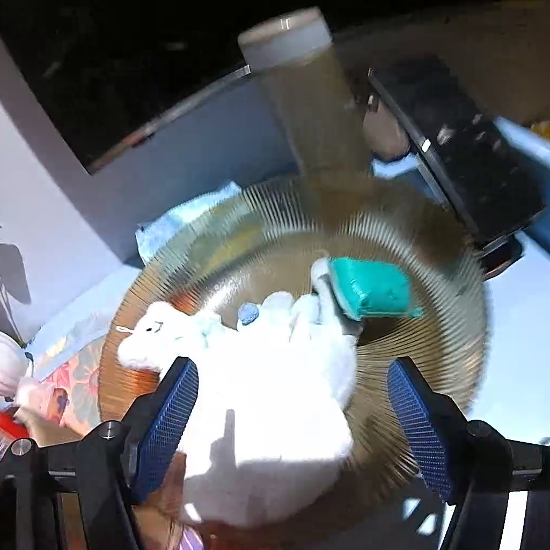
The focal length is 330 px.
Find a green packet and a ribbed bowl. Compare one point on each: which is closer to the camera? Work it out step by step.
Green packet: at (368, 289), depth ≈ 19.6 cm
Ribbed bowl: at (258, 243), depth ≈ 33.8 cm
Depths: 19.6 < 33.8
Closer: green packet
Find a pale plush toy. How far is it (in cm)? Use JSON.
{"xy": [266, 439], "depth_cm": 15.4}
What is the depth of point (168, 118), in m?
0.264
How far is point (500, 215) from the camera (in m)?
0.191
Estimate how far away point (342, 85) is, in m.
0.229
